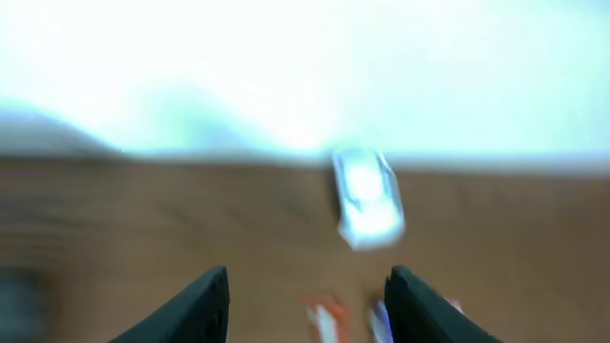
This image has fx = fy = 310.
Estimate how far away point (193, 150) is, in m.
0.527
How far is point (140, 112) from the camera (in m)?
0.444
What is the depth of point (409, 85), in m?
0.467
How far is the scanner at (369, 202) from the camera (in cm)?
51.6
